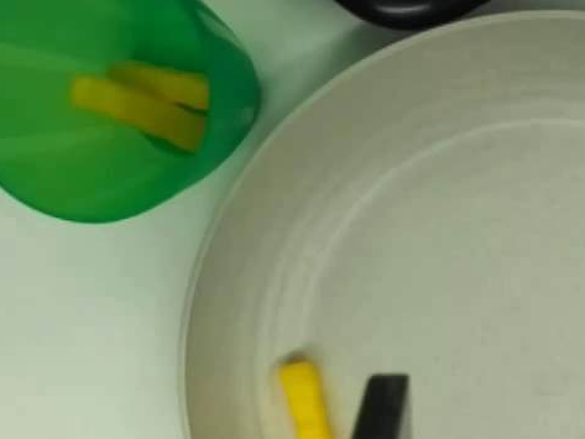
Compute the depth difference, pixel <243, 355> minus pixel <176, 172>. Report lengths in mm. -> 49 mm
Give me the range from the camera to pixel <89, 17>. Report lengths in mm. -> 312 mm
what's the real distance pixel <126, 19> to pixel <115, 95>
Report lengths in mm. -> 25 mm
